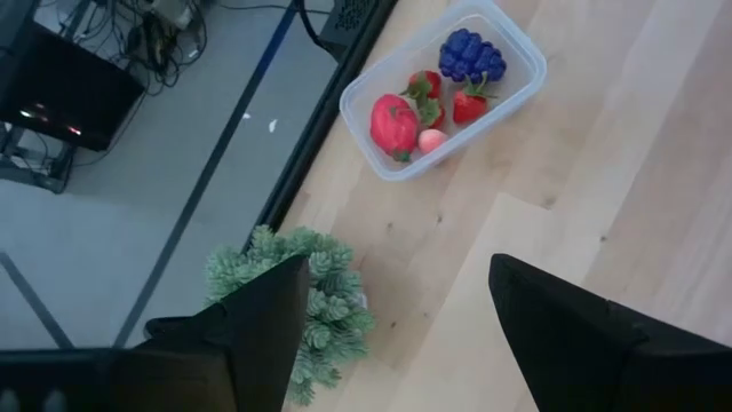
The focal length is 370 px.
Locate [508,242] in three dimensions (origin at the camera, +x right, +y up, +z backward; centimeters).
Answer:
(12.5, -2.9, -33.1)

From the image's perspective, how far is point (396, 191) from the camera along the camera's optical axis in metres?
0.386

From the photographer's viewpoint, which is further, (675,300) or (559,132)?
(559,132)

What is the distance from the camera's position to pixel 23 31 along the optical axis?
1.802 metres

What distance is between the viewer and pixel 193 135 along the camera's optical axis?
1829mm

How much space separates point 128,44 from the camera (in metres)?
2.152

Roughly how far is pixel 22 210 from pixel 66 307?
0.897 meters

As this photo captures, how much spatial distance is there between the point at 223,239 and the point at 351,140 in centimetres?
133.6

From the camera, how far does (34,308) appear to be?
206.9 centimetres

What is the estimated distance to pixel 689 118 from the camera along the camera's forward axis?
297 mm

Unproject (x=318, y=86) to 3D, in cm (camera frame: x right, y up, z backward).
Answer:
(-21.2, 51.8, -155.7)

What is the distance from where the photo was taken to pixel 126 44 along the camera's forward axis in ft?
7.020

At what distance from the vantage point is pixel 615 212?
0.303m

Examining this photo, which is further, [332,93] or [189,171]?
[189,171]

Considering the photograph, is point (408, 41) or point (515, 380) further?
point (408, 41)

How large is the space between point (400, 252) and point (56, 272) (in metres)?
2.474

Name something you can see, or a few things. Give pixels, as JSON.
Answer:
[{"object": "green plant", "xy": [315, 300]}]

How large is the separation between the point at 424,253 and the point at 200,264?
1500mm
